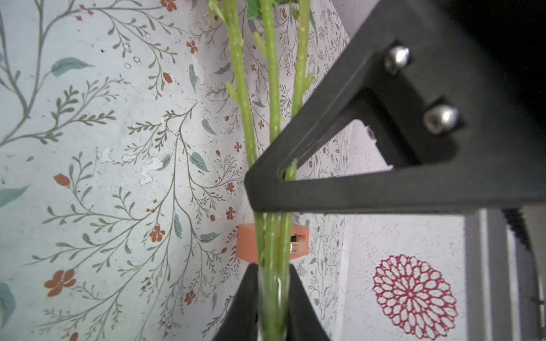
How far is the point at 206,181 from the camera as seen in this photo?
254mm

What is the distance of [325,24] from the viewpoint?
1.668 feet

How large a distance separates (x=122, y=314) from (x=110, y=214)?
0.10m

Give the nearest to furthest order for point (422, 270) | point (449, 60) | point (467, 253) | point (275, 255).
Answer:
point (449, 60)
point (275, 255)
point (467, 253)
point (422, 270)

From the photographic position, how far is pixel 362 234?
583mm

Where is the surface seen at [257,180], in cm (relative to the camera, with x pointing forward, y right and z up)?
(7.3, -0.5, -0.5)

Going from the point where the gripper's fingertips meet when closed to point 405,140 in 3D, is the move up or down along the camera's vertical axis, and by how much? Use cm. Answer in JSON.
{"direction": "up", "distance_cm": 6.1}

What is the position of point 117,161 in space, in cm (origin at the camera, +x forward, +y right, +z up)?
(18.6, -15.1, 0.5)

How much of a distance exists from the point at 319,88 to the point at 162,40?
230mm

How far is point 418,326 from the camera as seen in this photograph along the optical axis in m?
0.46

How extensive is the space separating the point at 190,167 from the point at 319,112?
0.21 m

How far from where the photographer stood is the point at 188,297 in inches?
9.27

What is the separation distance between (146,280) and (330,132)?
23.6 cm

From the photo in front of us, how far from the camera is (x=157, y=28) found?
0.21 m

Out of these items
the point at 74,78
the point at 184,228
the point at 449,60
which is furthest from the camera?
the point at 184,228

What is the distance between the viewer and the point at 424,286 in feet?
1.54

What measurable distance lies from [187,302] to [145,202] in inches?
5.07

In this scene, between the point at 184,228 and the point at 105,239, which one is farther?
the point at 184,228

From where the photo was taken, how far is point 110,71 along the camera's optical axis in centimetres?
18.2

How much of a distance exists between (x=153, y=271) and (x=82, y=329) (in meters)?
0.06

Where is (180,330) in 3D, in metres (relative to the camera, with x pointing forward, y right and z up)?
(0.228, -0.109, -0.183)

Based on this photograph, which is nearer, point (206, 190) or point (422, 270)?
point (206, 190)

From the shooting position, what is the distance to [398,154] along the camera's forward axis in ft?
0.26

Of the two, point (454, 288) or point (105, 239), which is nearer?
point (105, 239)

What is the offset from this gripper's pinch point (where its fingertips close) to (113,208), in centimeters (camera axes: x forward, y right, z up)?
(8.9, -15.3, 1.4)

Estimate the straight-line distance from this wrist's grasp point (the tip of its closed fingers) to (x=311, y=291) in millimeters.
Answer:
422

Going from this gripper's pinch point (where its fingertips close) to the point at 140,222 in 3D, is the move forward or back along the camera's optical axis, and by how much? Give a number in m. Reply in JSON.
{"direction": "forward", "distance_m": 0.105}
